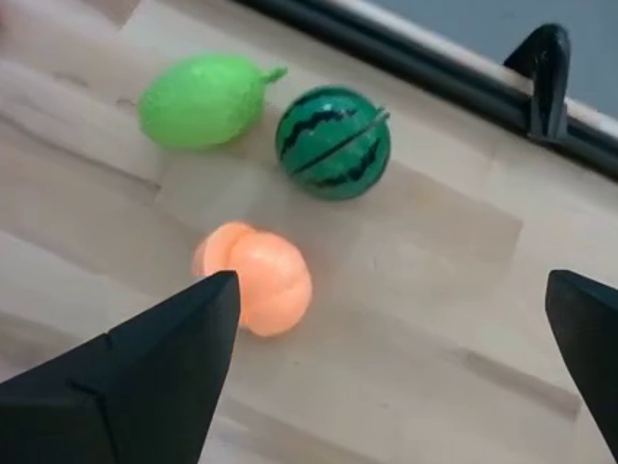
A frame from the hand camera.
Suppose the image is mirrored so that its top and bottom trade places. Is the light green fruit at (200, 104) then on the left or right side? Left.
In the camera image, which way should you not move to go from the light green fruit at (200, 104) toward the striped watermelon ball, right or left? Left.
